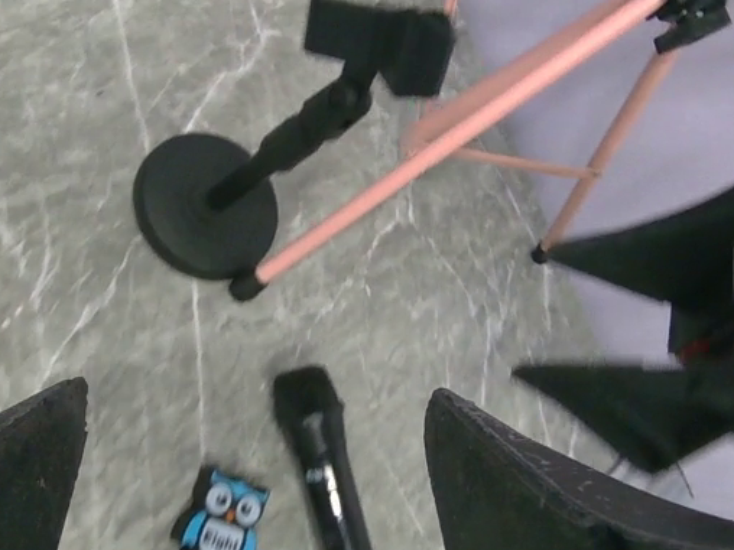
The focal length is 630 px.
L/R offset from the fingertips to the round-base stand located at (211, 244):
left 4.5 centimetres
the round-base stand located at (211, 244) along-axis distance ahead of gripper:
23.9 centimetres
